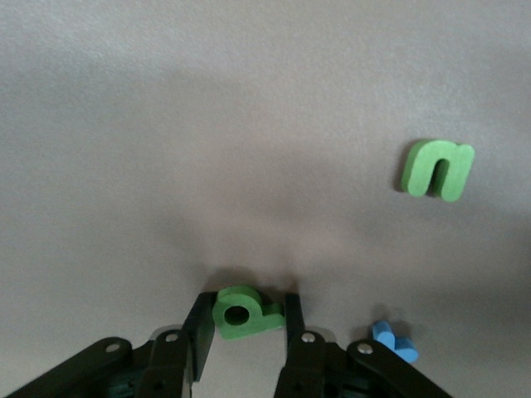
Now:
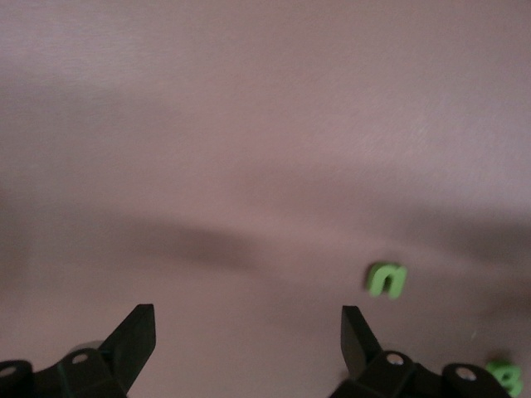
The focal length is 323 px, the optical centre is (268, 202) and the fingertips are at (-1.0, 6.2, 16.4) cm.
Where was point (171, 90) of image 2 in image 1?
out of view
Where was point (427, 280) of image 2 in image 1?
[510, 174]
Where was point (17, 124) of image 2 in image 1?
out of view
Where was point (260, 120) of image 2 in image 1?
out of view
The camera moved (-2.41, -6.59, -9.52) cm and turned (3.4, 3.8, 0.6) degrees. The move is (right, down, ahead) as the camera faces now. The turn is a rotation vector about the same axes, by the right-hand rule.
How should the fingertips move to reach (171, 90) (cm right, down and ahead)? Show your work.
Same point in image 1: out of view, so can't triangulate
Depth by eye ≈ 20.0 cm
Right of the camera = (x - centre x) · depth / focal length = (171 - 268) · 20.0 / 323 = -6.0 cm
Down from the camera = (y - centre y) · depth / focal length = (90 - 202) · 20.0 / 323 = -6.9 cm
Offset = (right, down, depth) - fingertips = (-6.0, -6.9, 20.0) - (-1.0, 6.2, 16.4) = (-5.0, -13.1, 3.6) cm
Between the fingers? no
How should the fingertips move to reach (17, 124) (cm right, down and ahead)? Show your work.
Same point in image 1: out of view, so can't triangulate
Depth by eye ≈ 20.1 cm
Right of the camera ≈ -15.8 cm
Down from the camera ≈ -4.9 cm
Offset = (right, down, depth) - fingertips = (-15.8, -4.9, 20.1) - (-1.0, 6.2, 16.4) = (-14.8, -11.1, 3.7) cm
Between the fingers? no
